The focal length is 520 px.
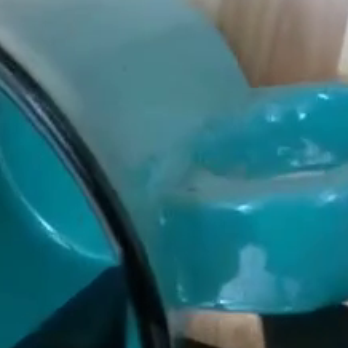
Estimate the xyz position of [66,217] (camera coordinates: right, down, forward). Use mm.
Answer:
(-35, 14, 163)

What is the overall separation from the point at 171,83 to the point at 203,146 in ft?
0.05

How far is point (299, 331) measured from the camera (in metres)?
0.08

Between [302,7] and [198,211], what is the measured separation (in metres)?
0.07

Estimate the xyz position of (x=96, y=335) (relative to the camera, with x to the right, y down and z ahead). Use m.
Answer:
(-0.011, 0.023, 0.073)

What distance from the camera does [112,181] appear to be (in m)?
0.08

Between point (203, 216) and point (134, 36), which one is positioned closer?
point (203, 216)

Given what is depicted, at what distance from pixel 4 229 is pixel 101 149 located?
0.311 ft

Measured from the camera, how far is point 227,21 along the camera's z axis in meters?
0.14

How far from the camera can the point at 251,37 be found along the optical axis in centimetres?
13.9

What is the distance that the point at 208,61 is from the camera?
125 mm

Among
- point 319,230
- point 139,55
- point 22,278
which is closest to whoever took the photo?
point 319,230

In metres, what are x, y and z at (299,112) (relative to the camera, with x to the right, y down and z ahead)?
(0.024, -0.012, 0.102)

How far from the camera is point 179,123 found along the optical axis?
101 mm

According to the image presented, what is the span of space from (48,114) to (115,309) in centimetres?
3.3

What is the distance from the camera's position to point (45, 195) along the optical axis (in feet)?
0.54

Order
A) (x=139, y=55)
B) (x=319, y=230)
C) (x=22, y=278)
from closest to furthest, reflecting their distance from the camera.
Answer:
(x=319, y=230)
(x=139, y=55)
(x=22, y=278)

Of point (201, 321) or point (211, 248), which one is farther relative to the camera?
point (201, 321)

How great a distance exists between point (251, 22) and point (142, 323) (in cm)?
8.8

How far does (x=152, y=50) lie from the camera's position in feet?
0.35

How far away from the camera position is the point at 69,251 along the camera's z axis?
16.5 centimetres

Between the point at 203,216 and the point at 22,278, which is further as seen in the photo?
the point at 22,278
